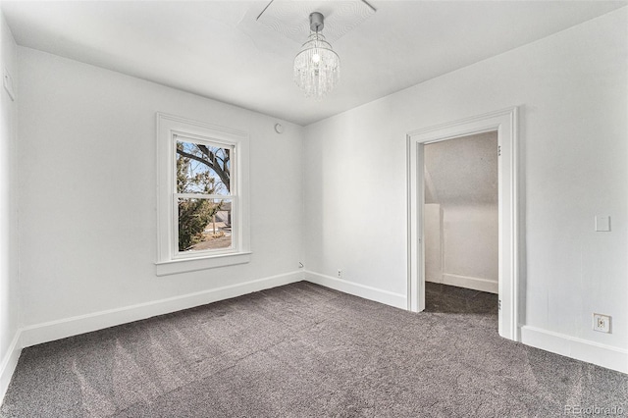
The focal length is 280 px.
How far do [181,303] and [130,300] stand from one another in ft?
1.73

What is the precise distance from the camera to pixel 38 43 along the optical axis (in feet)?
7.77

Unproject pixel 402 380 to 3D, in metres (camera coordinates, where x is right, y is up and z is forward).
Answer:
(0.61, -1.18, 1.94)

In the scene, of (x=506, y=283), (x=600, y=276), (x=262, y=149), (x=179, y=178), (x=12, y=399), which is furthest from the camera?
(x=262, y=149)

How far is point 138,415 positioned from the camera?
1.62 metres

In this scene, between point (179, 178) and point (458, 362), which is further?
point (179, 178)

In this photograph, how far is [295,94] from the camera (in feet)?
11.2

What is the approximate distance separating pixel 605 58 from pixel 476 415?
2.63 meters

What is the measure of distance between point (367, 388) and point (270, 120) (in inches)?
141

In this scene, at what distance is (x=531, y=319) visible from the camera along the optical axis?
240 cm

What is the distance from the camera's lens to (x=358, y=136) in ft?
12.5

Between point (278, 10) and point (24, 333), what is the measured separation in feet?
10.8

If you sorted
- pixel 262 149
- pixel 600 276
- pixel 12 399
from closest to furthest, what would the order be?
pixel 12 399
pixel 600 276
pixel 262 149

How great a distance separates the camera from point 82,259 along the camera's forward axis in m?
2.67

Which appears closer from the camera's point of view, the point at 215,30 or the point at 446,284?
the point at 215,30

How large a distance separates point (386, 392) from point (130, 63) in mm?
3507

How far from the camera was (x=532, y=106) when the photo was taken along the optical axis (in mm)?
2396

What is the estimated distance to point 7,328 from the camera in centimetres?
201

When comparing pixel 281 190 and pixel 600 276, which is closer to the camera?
pixel 600 276

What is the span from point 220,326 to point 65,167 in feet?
6.82

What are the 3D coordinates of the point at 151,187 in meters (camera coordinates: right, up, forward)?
(-1.79, 0.23, 3.10)

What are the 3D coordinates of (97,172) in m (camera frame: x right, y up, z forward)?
(-2.12, 0.36, 2.75)

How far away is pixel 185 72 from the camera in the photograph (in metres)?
2.85
